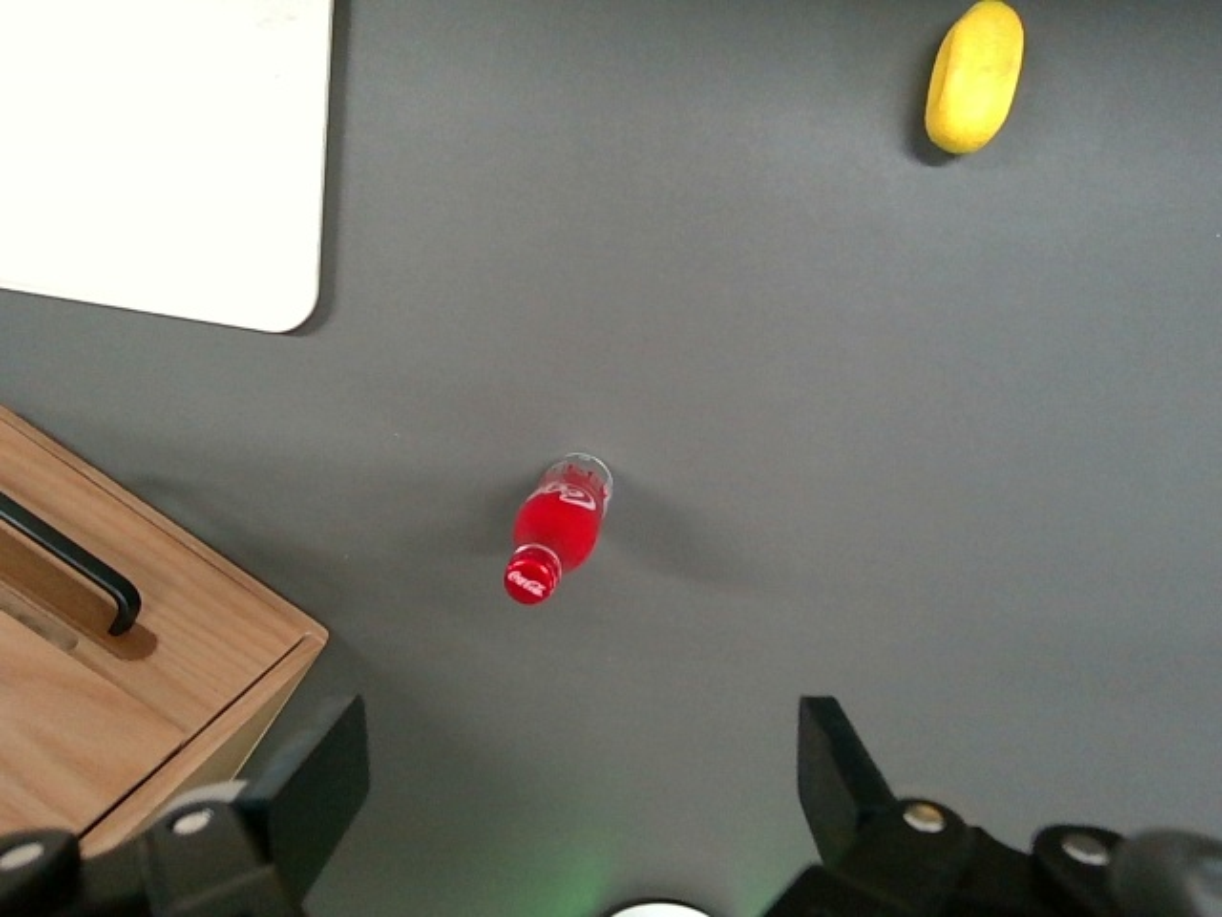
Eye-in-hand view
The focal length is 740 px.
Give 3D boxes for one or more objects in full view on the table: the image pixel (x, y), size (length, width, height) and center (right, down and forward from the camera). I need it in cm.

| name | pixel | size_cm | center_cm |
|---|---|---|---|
| red soda bottle | [556, 528] | [4.8, 3.7, 19.3] | [-2.9, 3.4, 47.7] |

